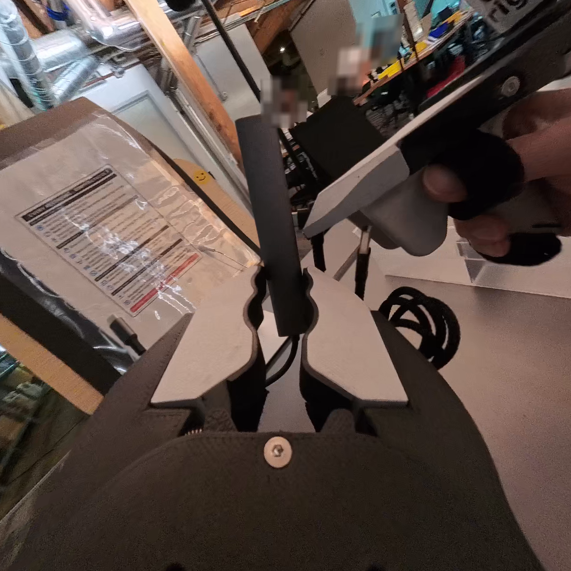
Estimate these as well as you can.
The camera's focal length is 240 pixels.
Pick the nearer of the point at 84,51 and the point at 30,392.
point at 84,51

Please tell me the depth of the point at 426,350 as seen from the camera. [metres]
0.12

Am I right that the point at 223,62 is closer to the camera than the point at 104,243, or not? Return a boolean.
False

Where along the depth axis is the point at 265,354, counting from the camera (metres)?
0.43

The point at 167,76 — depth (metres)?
3.42

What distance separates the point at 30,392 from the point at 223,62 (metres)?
6.51

